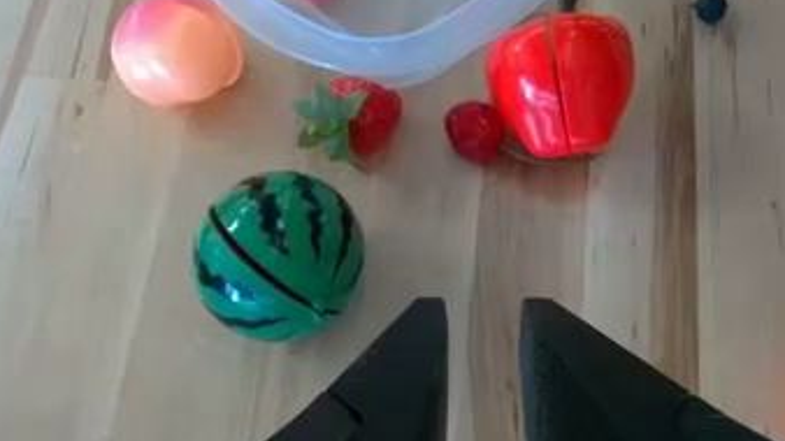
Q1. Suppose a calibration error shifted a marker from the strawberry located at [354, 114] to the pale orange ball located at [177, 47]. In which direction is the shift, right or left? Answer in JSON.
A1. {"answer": "left"}

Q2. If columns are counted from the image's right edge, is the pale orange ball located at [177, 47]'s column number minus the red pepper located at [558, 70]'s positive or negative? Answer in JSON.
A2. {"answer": "positive"}

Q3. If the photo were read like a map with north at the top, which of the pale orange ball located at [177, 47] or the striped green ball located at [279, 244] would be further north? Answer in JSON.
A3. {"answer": "the pale orange ball"}

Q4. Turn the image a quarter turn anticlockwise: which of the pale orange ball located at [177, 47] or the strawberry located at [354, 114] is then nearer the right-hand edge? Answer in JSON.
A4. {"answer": "the strawberry"}

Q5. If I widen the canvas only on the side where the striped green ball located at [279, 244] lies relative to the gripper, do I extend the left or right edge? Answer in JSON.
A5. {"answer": "left"}

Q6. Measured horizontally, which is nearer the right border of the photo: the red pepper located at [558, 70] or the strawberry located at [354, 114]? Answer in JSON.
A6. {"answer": "the red pepper"}

